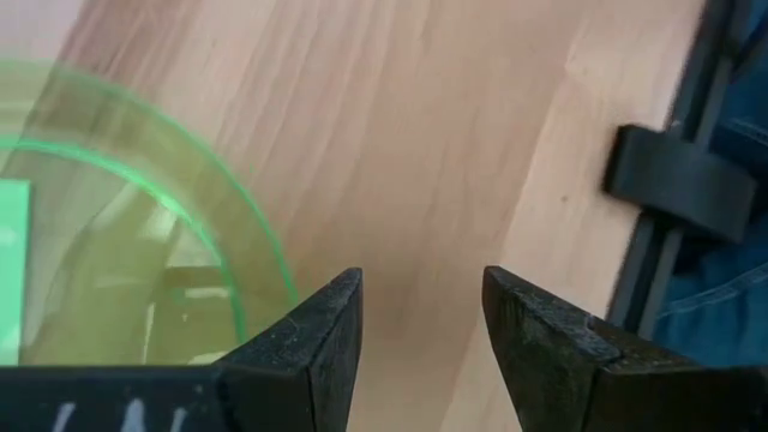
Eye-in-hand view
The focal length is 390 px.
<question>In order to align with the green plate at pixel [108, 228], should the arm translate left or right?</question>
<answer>Pretty sure it's left.</answer>
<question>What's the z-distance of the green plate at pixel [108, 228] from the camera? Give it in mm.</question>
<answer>It's 106 millimetres away.</answer>
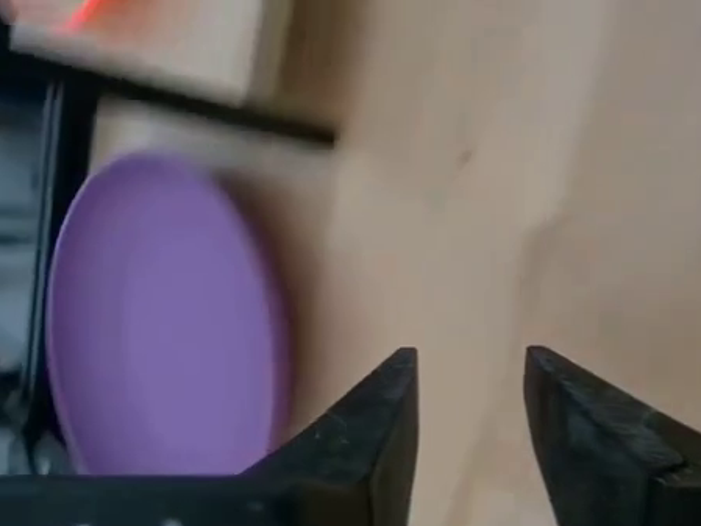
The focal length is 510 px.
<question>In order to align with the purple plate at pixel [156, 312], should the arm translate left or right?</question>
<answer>Pretty sure it's left.</answer>
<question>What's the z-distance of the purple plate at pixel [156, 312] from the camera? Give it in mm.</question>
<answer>It's 266 millimetres away.</answer>
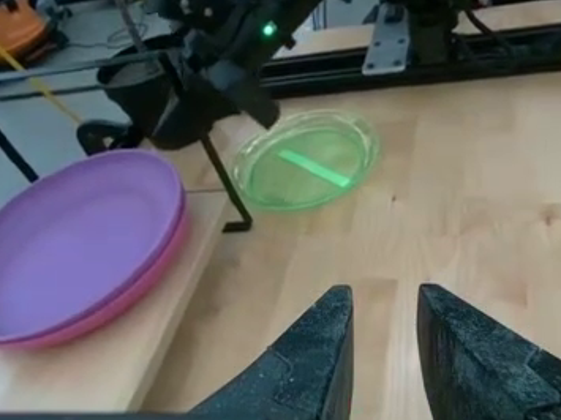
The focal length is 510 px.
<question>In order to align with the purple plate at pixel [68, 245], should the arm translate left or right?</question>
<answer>Pretty sure it's left.</answer>
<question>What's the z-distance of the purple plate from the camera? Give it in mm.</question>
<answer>It's 416 millimetres away.</answer>
